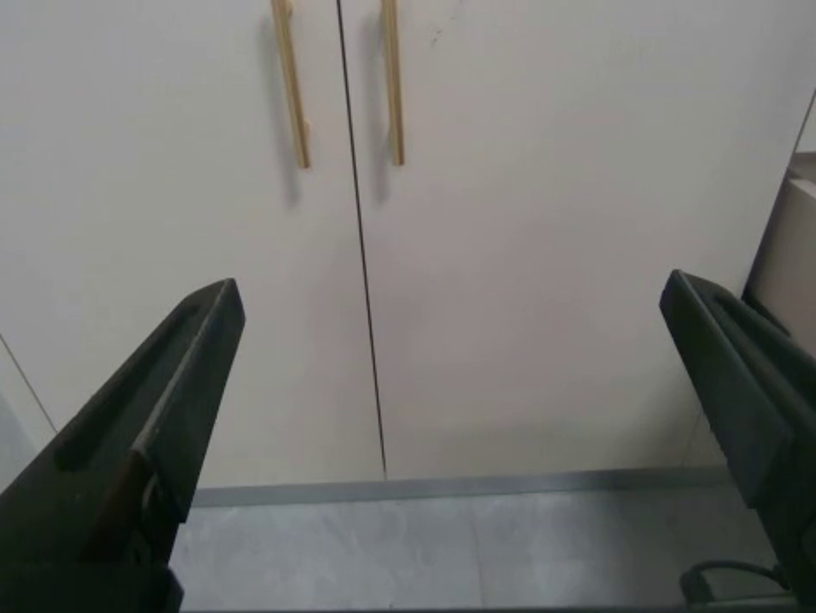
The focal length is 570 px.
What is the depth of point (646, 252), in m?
0.563
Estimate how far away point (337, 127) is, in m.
0.470
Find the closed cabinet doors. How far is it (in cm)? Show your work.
Pixel: (556, 261)
Edges: (365, 238), (759, 238)
Apparent span = 759 - 365 = 394 px
Real span ≈ 39.3 cm
Distance = focal length · real span / apparent span = 570 · 39.3 / 394 = 56.9 cm
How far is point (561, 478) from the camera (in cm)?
86.1
